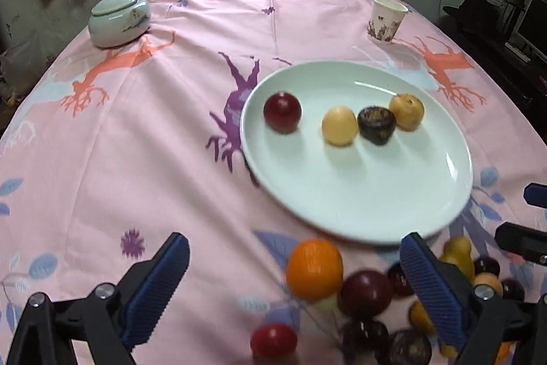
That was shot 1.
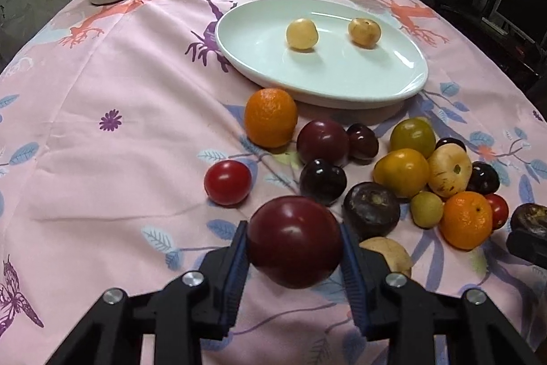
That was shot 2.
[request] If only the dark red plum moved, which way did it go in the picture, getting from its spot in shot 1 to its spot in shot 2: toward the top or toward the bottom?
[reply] Toward the bottom.
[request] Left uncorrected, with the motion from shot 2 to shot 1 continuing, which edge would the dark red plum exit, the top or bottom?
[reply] Top.
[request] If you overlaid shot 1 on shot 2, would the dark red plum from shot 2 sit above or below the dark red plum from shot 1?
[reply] Below.
